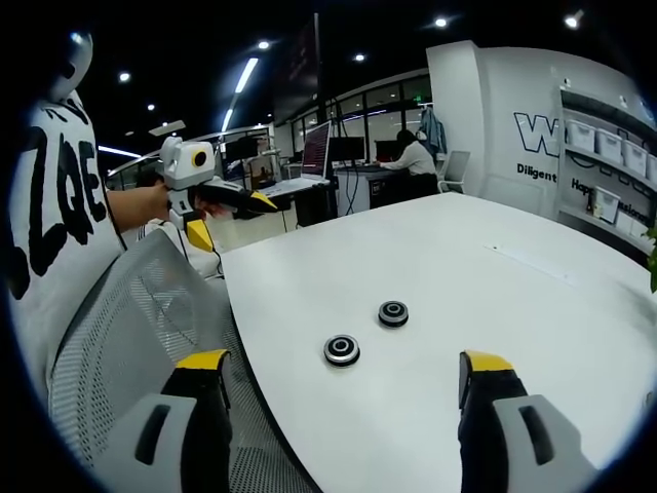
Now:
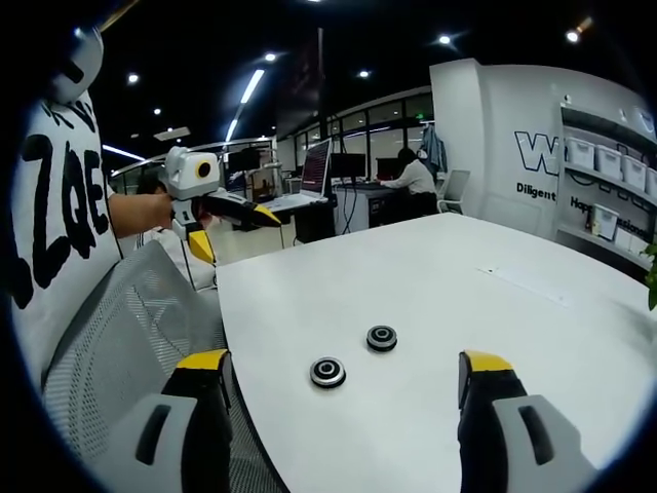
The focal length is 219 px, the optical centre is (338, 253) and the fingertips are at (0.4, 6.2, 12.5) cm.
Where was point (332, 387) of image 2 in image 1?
[346, 364]
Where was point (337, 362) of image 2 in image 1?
[350, 338]
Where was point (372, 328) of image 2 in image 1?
[383, 303]
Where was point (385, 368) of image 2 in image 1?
[397, 344]
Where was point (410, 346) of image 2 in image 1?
[420, 322]
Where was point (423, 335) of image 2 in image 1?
[433, 310]
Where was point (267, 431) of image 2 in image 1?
[282, 414]
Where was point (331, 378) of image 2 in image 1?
[345, 355]
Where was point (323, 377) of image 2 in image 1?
[338, 354]
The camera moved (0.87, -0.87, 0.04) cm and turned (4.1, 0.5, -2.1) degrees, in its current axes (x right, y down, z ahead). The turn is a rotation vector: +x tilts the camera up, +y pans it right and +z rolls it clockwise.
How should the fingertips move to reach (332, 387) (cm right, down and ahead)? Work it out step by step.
In image 1: (346, 364)
Lens distortion: too large to triangulate
Depth ≈ 22.1 cm
Right of the camera ≈ -0.7 cm
Down from the camera ≈ 15.6 cm
From the fingertips = (right, down, depth) − fingertips = (-0.7, 15.6, 22.1) − (0.4, 6.2, 12.5) = (-1.1, 9.4, 9.6) cm
Between the fingers? no
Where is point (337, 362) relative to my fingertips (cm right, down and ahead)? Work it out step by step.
In image 1: (350, 338)
Lens distortion: small
Corrected for the turn = (350, 338) rotated by (-4.1, -0.5, 2.1) degrees = (345, 357)
Parallax in x = 345 − 337 = 8 px, too small to triangulate
Depth ≈ 24.4 cm
Right of the camera ≈ -0.1 cm
Down from the camera ≈ 13.2 cm
From the fingertips = (right, down, depth) − fingertips = (-0.1, 13.2, 24.4) − (0.4, 6.2, 12.5) = (-0.5, 7.0, 11.9) cm
Between the fingers? no
